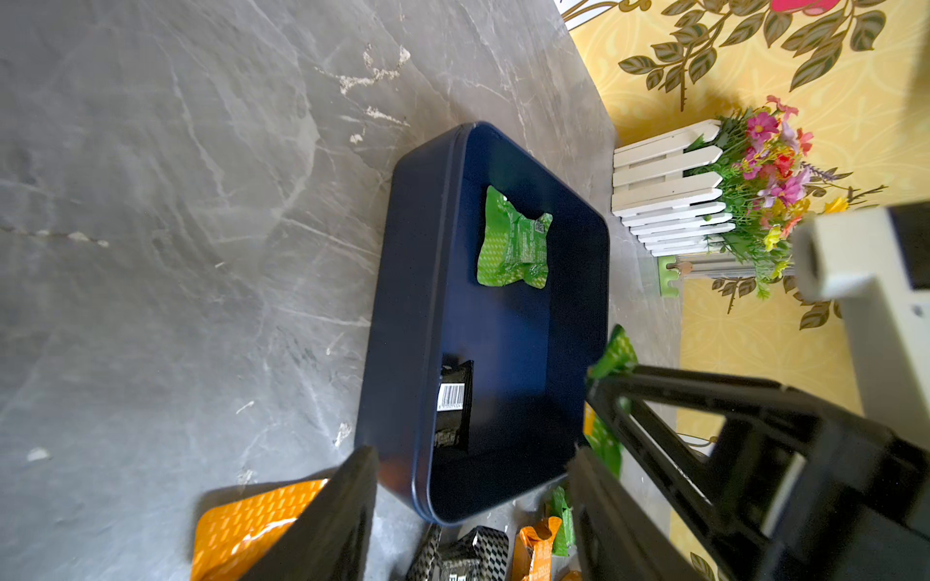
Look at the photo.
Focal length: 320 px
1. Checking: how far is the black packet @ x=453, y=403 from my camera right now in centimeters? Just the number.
20.3
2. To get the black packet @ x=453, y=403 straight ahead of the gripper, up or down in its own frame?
down
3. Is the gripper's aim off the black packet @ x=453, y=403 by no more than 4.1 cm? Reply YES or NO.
NO
